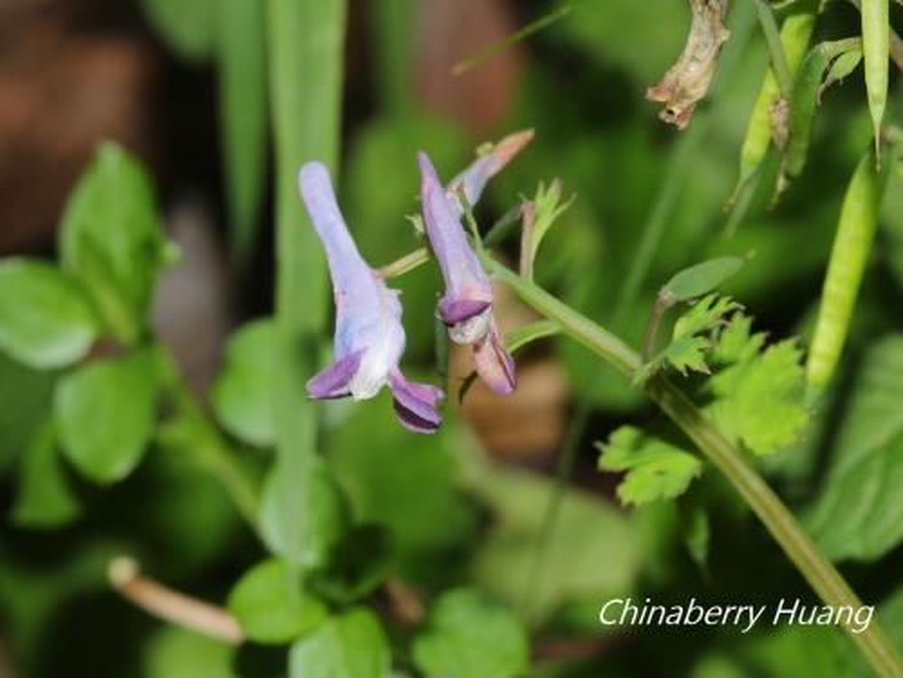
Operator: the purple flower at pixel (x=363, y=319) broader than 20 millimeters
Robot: no
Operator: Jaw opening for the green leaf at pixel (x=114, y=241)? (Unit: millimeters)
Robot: 9 millimeters
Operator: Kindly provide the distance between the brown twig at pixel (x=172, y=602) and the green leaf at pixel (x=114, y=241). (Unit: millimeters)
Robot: 34 millimeters
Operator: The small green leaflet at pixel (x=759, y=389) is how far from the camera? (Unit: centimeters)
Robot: 16.5 centimeters
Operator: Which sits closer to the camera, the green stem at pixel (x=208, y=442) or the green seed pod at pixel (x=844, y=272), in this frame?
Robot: the green seed pod
